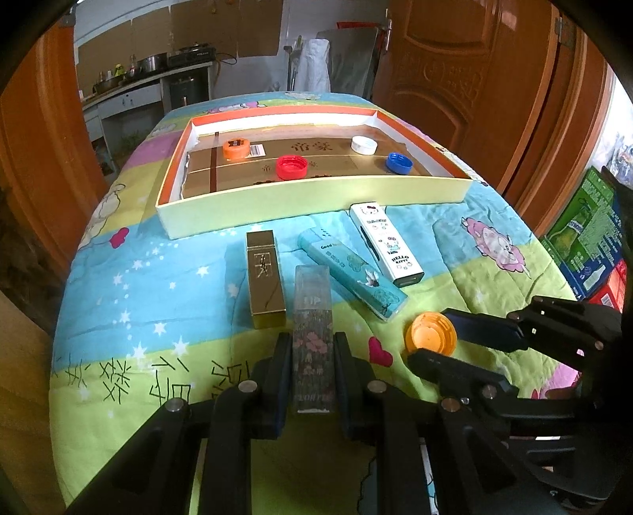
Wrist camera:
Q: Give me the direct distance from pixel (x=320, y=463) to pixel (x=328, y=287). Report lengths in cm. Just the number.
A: 9.2
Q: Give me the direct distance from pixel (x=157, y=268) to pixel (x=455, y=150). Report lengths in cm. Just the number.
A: 80.2
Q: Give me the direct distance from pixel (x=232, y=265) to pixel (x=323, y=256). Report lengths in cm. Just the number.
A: 5.9
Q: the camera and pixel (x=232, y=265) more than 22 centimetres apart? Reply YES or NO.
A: NO.
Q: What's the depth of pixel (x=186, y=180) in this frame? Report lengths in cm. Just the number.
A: 20.1
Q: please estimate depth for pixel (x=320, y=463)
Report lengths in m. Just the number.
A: 0.090
